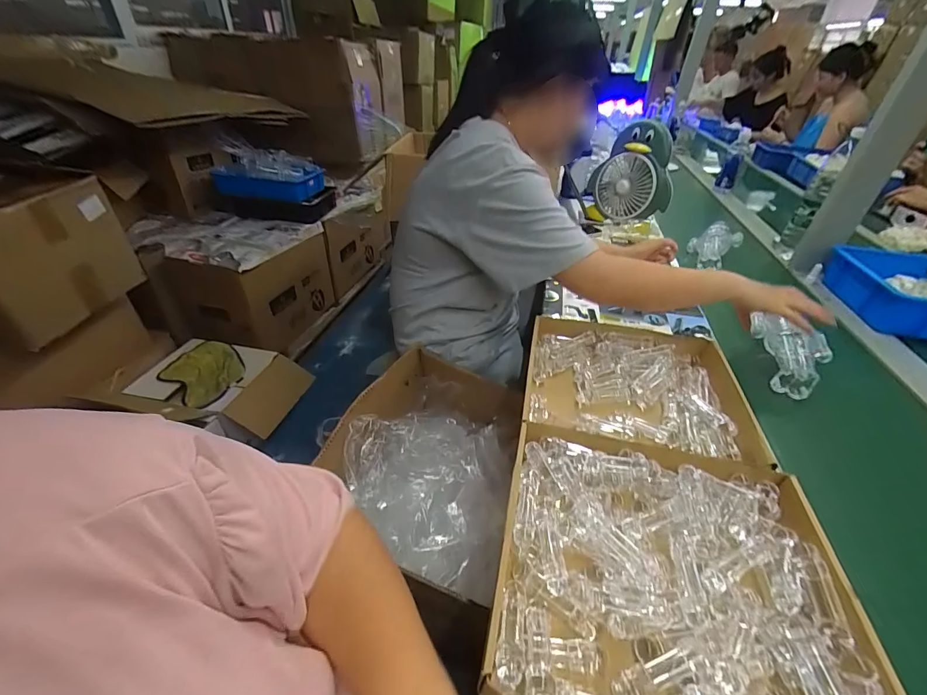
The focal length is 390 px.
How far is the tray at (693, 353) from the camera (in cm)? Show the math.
Opposite edges: (523, 411), (778, 466)
True size ≈ 39.7 cm
Size in pixels = √((778 − 523)² + (466 − 411)²) = 261 px
Distance from the camera = focal length × true size ÷ size in pixels = 390 × 39.7 ÷ 261 = 59.3 cm
